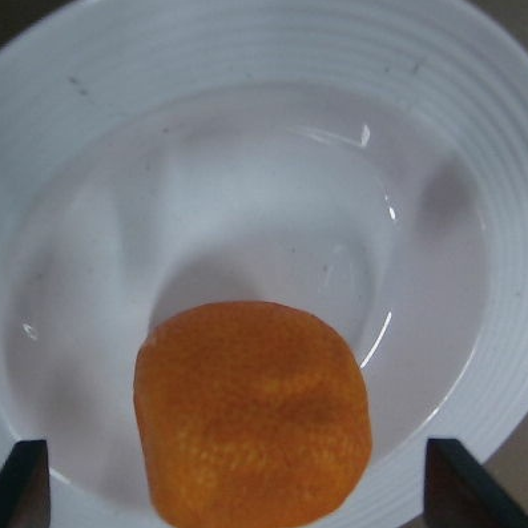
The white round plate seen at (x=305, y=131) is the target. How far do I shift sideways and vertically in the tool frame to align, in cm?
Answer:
2.8 cm right; 8.6 cm up
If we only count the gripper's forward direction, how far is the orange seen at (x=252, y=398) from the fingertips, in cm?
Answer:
~3.2 cm
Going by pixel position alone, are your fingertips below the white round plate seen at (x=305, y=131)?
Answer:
Yep
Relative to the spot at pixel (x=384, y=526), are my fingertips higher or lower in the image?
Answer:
Higher
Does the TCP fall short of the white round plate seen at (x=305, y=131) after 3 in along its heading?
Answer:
Nope
